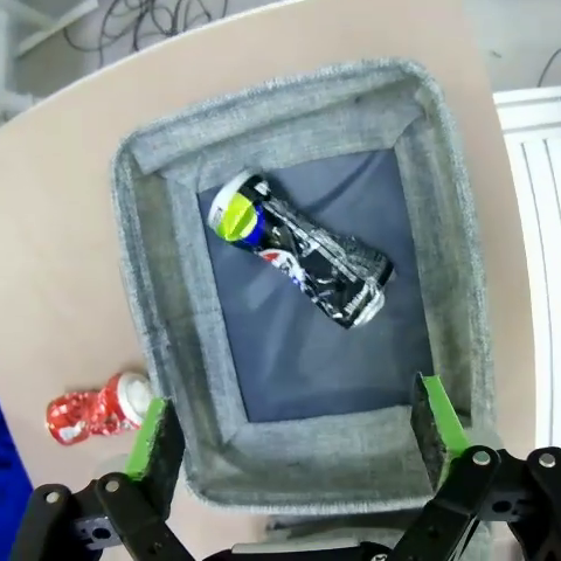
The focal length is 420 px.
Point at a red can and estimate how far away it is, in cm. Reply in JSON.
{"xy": [96, 413], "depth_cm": 36.0}
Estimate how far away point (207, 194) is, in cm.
33.3
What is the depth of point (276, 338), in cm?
33.7
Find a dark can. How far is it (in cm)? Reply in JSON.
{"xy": [302, 251], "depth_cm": 27.8}
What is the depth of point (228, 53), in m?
0.320
